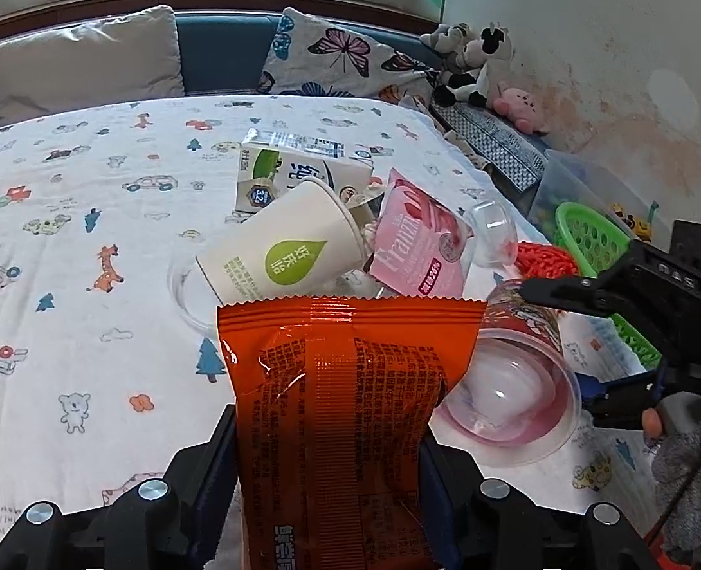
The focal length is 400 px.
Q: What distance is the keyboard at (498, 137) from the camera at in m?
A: 1.164 metres
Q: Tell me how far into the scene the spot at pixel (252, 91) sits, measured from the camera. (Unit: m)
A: 1.141 metres
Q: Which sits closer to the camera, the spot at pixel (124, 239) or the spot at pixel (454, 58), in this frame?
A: the spot at pixel (124, 239)
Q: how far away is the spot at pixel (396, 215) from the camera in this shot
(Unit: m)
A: 0.219 metres
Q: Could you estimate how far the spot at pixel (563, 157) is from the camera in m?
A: 0.944 metres
